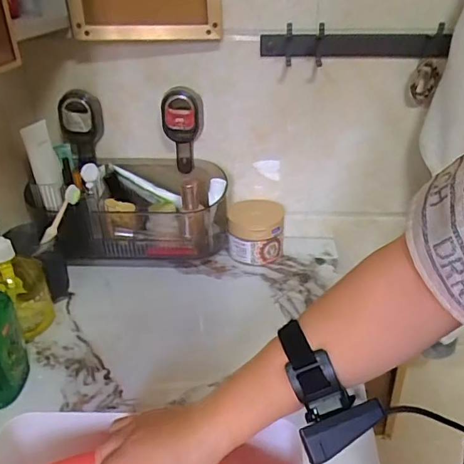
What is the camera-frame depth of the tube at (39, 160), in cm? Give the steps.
Opposite edges: (35, 122), (54, 212)
True size across the line of sight ≈ 13.8 cm
Size in pixels = sqrt((54 - 35)^2 + (212 - 122)^2) = 92 px
Focal length ≈ 470 px
Depth = focal length * true size / size in pixels = 470 * 13.8 / 92 = 70.5 cm
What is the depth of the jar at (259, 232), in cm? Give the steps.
Opposite edges: (256, 199), (256, 265)
True size across the line of sight ≈ 11.5 cm
Size in pixels = 265 - 199 = 66 px
Depth = focal length * true size / size in pixels = 470 * 11.5 / 66 = 81.9 cm
